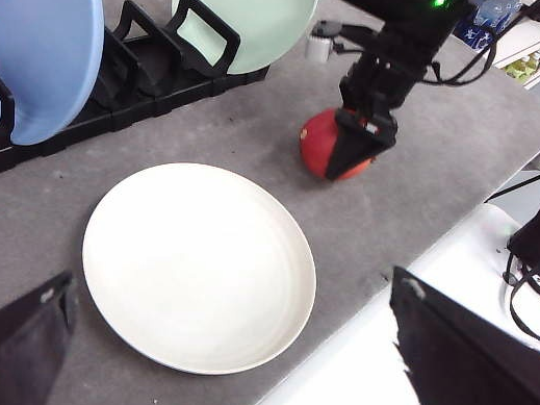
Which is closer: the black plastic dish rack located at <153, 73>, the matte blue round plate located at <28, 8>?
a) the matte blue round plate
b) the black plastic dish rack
a) the matte blue round plate

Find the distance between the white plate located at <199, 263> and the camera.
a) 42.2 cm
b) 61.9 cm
a) 42.2 cm

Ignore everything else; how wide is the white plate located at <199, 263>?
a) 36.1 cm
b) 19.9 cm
b) 19.9 cm

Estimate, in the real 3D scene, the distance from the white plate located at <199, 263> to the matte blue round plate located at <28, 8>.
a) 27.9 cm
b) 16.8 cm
a) 27.9 cm

